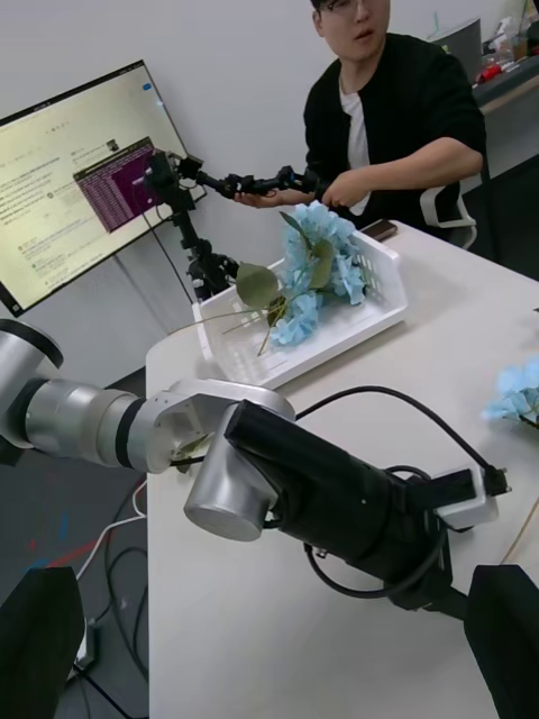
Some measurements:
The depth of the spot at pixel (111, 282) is 238.3 centimetres.
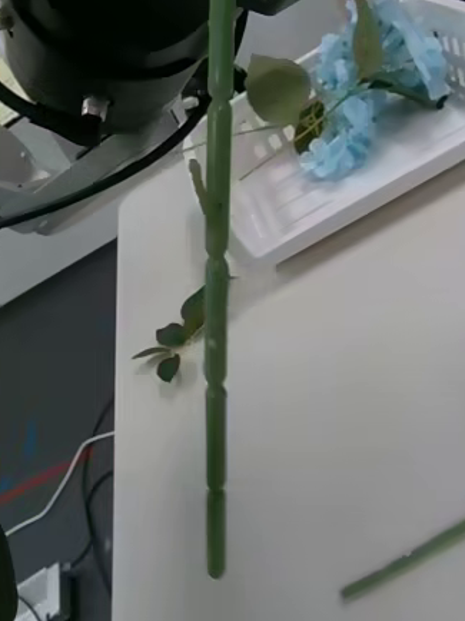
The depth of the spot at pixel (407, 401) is 44.2 centimetres.
